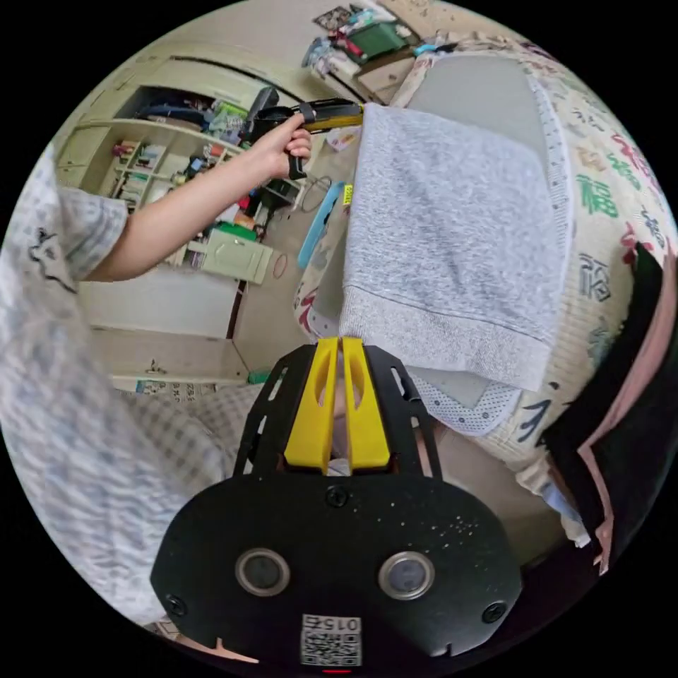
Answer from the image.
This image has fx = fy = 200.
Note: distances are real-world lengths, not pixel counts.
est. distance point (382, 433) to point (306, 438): 2.7 centimeters.
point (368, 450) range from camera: 6.1 centimeters.
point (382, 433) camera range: 6.6 centimeters.
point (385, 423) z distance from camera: 7.0 centimeters.
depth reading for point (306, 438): 6.5 centimeters.
